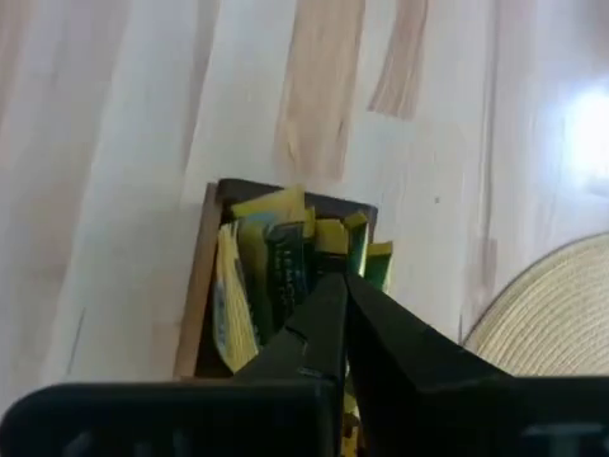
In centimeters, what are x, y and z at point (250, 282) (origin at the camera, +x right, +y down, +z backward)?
(-1.8, 1.9, -14.3)

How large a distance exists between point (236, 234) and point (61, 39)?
15.7 cm

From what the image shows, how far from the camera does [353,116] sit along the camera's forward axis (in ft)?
0.82

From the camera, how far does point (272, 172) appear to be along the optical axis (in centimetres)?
23.4

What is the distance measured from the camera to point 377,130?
0.831 feet

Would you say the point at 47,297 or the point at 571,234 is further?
the point at 571,234

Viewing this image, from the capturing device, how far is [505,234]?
0.876 feet

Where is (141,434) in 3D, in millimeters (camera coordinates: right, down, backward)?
(-14, 17, -34)

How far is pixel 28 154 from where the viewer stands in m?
0.20

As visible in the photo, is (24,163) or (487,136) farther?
(487,136)

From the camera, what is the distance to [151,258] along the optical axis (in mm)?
213

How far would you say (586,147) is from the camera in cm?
29.2

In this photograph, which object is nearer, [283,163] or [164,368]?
[164,368]

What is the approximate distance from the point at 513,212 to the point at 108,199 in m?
0.24

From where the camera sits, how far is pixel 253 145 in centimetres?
23.3

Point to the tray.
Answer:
[198,292]

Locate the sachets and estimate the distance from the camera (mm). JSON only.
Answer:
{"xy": [270, 265], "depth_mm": 142}

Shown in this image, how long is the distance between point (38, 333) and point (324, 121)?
0.607 feet

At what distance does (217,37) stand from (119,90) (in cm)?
6.2
